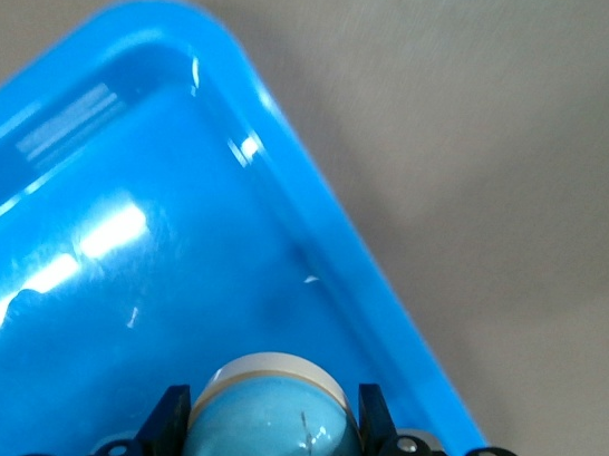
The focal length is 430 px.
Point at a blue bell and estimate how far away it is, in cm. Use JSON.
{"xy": [271, 438], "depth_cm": 12.7}
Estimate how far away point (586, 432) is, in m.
0.22
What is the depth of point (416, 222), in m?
0.19
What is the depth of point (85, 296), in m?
0.20
